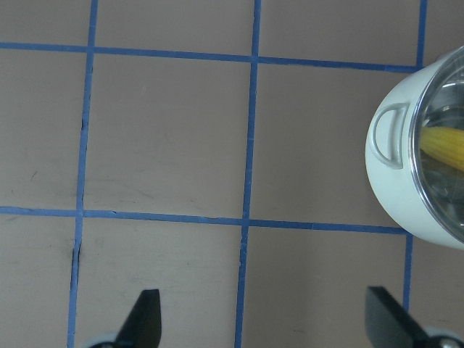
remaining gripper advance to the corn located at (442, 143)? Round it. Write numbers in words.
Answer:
twenty-six centimetres
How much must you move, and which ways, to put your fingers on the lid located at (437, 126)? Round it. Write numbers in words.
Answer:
right: twenty-five centimetres, then up: nine centimetres, then forward: twenty-nine centimetres
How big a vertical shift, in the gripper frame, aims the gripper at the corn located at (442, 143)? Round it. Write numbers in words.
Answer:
up: seven centimetres
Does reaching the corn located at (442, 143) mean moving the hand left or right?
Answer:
right
